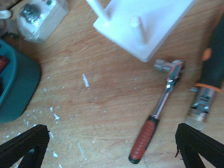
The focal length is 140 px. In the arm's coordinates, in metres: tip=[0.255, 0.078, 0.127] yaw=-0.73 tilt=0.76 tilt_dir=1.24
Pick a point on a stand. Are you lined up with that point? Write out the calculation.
Stand: at (147, 24)
Spot straight below the gripper: (140, 121)
Gap right in the image ≈ 0.021 m
Gap up in the image ≈ 0.145 m
Image right, in the arm's axes = (cos(yaw), sin(yaw)) = (cos(-0.73), sin(-0.73)) = (0.745, -0.667)
Image up, in the arm's axes = (-sin(yaw), cos(yaw)) = (0.667, 0.745)
Move = gap right · image right + gap up · image up = 0.021 · (0.745, -0.667) + 0.145 · (0.667, 0.745) = (0.112, 0.094) m
New position = tip + move = (0.255, 0.078) + (0.112, 0.094) = (0.367, 0.172) m
Length of the move = √(0.112² + 0.094²) = 0.146 m
Lined up (within 0.02 m)? 0.146 ≥ 0.02, so no
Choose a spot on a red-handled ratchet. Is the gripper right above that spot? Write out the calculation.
Red-handled ratchet: at (157, 115)
Spot straight below the gripper: (140, 121)
Gap right in the image ≈ 0.025 m
Gap up in the image ≈ 0.009 m
Image right, in the arm's axes = (cos(yaw), sin(yaw)) = (cos(-0.73), sin(-0.73)) = (0.745, -0.667)
Image up, in the arm's axes = (-sin(yaw), cos(yaw)) = (0.667, 0.745)
Move = gap right · image right + gap up · image up = 0.025 · (0.745, -0.667) + 0.009 · (0.667, 0.745) = (0.025, -0.010) m
New position = tip + move = (0.255, 0.078) + (0.025, -0.010) = (0.280, 0.068) m
Length of the move = √(0.025² + (-0.010)²) = 0.027 m
Lined up (within 0.02 m)? 0.027 ≥ 0.02, so no
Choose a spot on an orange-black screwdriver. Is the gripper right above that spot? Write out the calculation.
Orange-black screwdriver: at (206, 80)
Spot straight below the gripper: (140, 121)
Gap right in the image ≈ 0.084 m
Gap up in the image ≈ 0.048 m
Image right, in the arm's axes = (cos(yaw), sin(yaw)) = (cos(-0.73), sin(-0.73)) = (0.745, -0.667)
Image up, in the arm's axes = (-sin(yaw), cos(yaw)) = (0.667, 0.745)
Move = gap right · image right + gap up · image up = 0.084 · (0.745, -0.667) + 0.048 · (0.667, 0.745) = (0.095, -0.020) m
New position = tip + move = (0.255, 0.078) + (0.095, -0.020) = (0.350, 0.058) m
Length of the move = √(0.095² + (-0.020)²) = 0.097 m
Lined up (within 0.02 m)? 0.097 ≥ 0.02, so no
